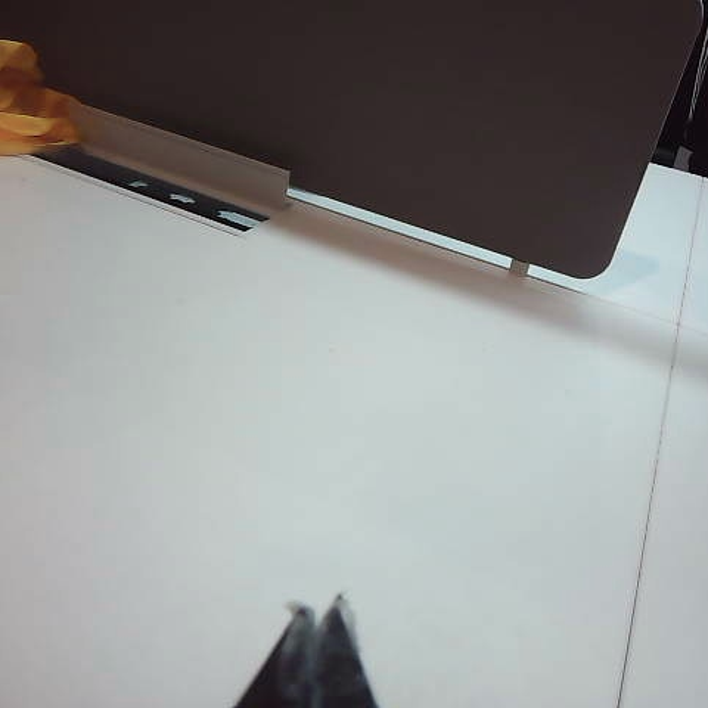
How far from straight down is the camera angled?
56°.
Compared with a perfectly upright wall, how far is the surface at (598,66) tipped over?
2°.
